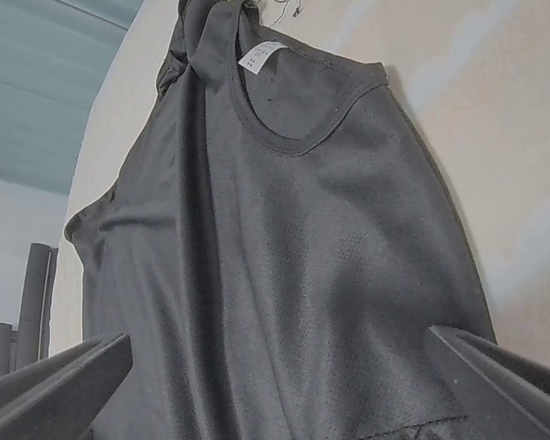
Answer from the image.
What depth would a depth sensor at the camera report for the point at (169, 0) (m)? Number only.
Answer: 0.592
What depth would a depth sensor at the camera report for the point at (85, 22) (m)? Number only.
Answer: 1.332
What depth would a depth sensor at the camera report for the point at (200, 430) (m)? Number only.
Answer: 0.173
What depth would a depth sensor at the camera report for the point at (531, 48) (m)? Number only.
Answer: 0.087
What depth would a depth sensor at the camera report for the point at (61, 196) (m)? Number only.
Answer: 2.435
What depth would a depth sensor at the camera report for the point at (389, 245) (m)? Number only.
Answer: 0.120
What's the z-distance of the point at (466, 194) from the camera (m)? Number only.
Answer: 0.104
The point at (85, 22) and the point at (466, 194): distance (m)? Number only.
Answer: 1.909
